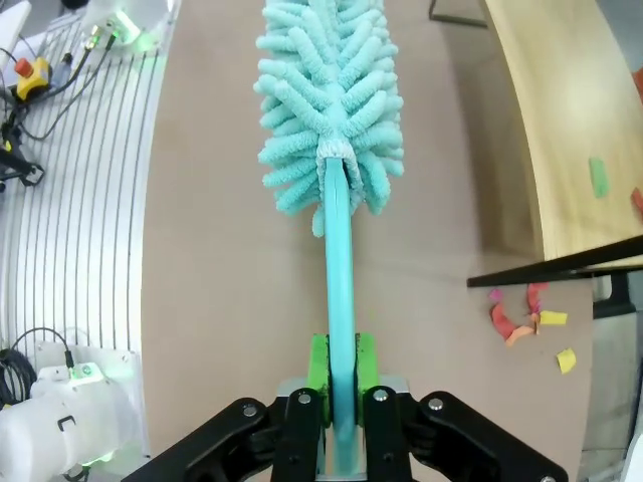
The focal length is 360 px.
How far apart, point to point, are pixel 222,186 and pixel 373,244? I need it in cm. Digits only.
Answer:
19.4
does pixel 222,186 sit closer to the lens than the handle near 338,280 does
Reply YES or NO.
Answer:
NO
Estimate the real-world distance between pixel 389,116 and the handle near 338,280. I need it in cm. Digits only.
Answer:
6.7
is the camera less than 40 cm away from pixel 28,288
Reply YES or NO.
Answer:
NO
More than 96 cm between the camera and pixel 409,15? Reply YES or NO.
Answer:
NO
what is distance of pixel 373,244 to the camera
I need it in cm. Digits only.
Answer:
41.2
From this vantage point, how far off is pixel 545,378? I need it in cm. Digits only.
Answer:
38.5
Now find how far pixel 409,15 is from pixel 441,177. I need it in cm. Digits only.
Answer:
26.9
